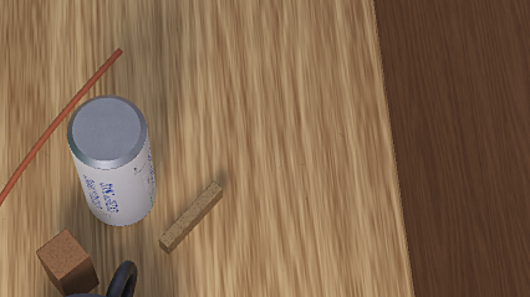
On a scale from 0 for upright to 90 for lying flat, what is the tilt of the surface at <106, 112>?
Approximately 90°.
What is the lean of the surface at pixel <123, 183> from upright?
Approximately 0°.
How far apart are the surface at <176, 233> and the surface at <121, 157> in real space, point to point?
Approximately 11.8 cm.
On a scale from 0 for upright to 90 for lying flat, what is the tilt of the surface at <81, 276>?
Approximately 0°.
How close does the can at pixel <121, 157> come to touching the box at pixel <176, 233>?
Approximately 2.3 cm.
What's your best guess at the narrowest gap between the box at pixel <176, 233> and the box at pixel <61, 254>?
Approximately 5.2 cm.
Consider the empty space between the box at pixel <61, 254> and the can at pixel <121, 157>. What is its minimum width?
Approximately 3.2 cm.
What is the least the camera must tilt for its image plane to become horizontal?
Approximately 21°.
